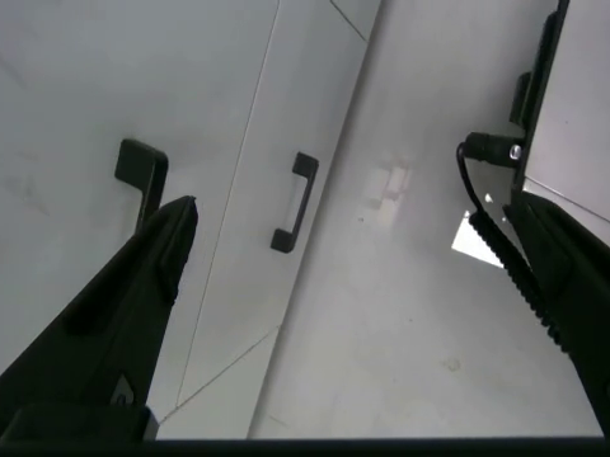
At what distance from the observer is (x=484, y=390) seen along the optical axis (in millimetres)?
572

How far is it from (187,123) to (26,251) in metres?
0.101

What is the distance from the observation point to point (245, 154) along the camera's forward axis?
11.52 inches

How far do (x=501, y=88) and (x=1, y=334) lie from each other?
0.560 meters

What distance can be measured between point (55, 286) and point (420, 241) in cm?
48.1

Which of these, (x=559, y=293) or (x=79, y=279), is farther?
(x=79, y=279)

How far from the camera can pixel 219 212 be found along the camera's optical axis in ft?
0.954

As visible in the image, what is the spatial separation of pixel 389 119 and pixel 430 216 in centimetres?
14.8

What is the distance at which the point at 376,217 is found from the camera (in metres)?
0.602

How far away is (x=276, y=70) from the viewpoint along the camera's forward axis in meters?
0.286

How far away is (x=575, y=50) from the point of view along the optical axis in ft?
0.999

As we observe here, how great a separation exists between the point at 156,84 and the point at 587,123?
31.0cm

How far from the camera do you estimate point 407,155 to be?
1.885 feet

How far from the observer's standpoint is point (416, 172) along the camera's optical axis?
57.3 centimetres

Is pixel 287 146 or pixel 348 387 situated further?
pixel 348 387

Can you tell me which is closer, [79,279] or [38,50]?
[38,50]

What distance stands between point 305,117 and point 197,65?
14.5 cm

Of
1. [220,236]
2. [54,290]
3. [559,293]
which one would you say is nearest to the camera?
[559,293]

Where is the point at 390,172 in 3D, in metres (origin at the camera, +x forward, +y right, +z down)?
(0.586, 0.124, -0.082)

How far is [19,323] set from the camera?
18.5cm

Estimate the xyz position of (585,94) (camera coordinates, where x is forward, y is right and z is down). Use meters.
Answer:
(0.305, 0.218, -0.104)

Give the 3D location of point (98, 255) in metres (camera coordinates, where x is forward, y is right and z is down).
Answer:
(0.209, -0.102, 0.013)

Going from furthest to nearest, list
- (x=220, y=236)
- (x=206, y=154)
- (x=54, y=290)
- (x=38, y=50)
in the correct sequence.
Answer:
(x=220, y=236) → (x=206, y=154) → (x=54, y=290) → (x=38, y=50)
